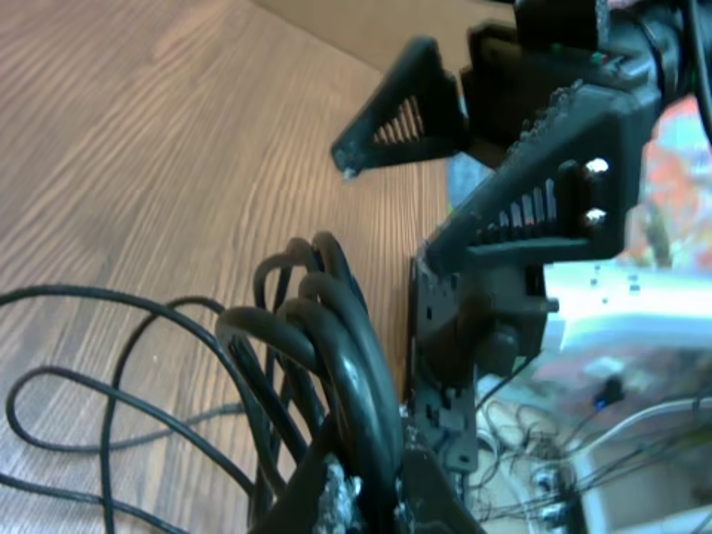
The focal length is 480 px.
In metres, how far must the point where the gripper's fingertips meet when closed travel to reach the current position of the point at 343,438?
0.02

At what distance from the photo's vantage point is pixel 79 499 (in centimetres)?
31.5

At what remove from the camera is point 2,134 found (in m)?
0.44

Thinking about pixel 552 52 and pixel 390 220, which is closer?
pixel 552 52

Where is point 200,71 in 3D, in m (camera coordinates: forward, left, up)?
(0.614, 0.193, 0.245)

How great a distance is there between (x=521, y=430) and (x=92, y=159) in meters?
1.51

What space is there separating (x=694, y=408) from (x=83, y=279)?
1.37 meters

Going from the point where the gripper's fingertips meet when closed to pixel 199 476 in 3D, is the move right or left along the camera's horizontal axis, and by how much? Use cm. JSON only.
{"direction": "left", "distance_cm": 11.7}

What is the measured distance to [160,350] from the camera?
393 millimetres

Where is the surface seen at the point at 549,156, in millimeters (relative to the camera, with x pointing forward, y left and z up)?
(157, -65, 37)

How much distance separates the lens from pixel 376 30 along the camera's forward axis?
772 mm

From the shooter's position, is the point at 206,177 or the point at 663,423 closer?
the point at 206,177

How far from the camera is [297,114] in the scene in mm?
651

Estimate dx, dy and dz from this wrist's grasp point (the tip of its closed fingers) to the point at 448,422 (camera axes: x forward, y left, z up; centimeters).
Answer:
(33.8, -8.1, -10.7)

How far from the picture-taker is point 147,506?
328 mm

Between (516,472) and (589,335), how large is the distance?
1.30m

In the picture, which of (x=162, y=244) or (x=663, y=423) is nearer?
(x=162, y=244)

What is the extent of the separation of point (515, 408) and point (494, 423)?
12.6 centimetres

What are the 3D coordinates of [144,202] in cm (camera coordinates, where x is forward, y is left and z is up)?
(46.6, 19.9, 6.1)

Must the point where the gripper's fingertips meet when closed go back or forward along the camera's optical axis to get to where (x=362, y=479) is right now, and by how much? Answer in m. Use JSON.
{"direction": "back", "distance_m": 0.020}

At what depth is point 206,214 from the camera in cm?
49.1

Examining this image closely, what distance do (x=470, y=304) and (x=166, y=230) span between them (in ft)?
0.94

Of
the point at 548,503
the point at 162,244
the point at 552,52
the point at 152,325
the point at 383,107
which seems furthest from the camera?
the point at 548,503

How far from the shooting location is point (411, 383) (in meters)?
0.45

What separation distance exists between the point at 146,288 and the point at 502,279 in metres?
0.30

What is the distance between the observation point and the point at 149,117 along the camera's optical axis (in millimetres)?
531

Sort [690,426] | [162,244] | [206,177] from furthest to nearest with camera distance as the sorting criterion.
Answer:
1. [690,426]
2. [206,177]
3. [162,244]
